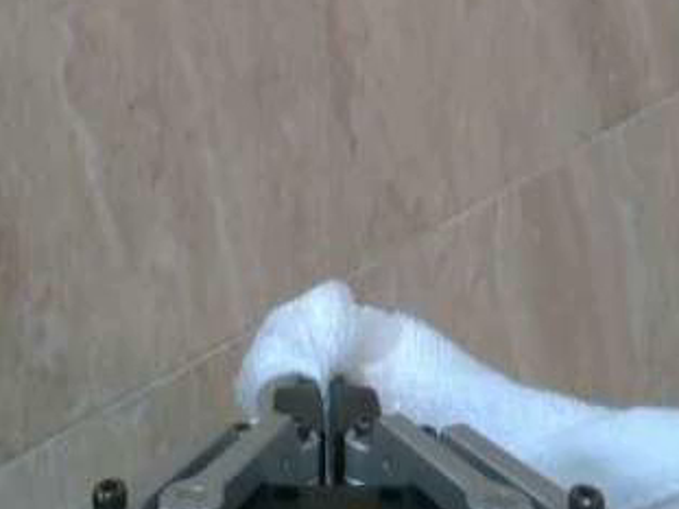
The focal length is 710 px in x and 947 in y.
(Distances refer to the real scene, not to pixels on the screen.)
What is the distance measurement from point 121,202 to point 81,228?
0.056 feet

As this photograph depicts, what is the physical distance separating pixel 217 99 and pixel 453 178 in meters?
0.12

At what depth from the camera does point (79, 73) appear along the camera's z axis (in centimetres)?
26.7

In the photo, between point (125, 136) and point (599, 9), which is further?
point (599, 9)

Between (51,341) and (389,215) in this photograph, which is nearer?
(51,341)

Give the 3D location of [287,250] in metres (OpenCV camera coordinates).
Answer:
(-0.023, -0.002, 0.315)

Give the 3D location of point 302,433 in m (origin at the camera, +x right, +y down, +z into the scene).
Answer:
(-0.009, 0.032, 0.177)

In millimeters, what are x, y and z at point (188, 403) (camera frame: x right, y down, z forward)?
(-63, 46, 297)

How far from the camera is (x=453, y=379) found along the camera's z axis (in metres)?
0.21

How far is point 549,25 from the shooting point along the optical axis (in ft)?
1.25

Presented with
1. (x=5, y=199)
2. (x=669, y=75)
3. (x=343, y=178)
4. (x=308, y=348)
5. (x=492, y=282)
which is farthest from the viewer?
(x=669, y=75)

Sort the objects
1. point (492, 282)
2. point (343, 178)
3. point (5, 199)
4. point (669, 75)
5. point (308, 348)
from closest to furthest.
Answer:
point (308, 348) < point (5, 199) < point (343, 178) < point (492, 282) < point (669, 75)

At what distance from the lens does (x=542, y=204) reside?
1.267 feet

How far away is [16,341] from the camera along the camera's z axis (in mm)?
263

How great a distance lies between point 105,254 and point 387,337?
0.12 metres

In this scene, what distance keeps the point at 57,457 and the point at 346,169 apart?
0.498 feet

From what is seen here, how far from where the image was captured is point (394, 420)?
0.18 metres

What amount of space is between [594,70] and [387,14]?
0.14 m

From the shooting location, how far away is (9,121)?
25.6 cm

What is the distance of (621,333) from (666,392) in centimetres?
4.7

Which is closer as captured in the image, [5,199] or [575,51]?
[5,199]

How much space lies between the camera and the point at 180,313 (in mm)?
293

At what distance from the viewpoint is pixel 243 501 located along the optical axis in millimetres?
149
